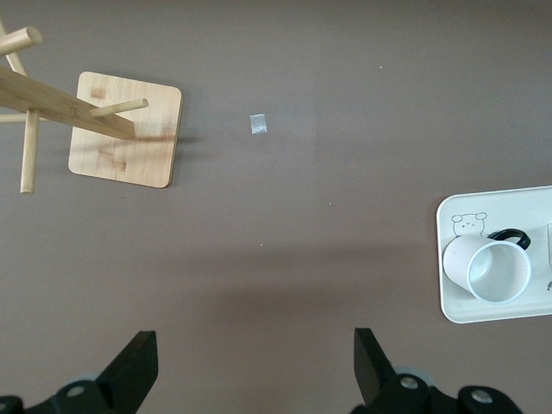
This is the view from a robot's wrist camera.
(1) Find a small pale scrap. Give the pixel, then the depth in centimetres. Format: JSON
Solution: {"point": [258, 124], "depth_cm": 53.2}
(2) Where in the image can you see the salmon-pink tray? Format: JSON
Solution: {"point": null}
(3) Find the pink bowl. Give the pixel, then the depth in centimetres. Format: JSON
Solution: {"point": null, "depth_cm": null}
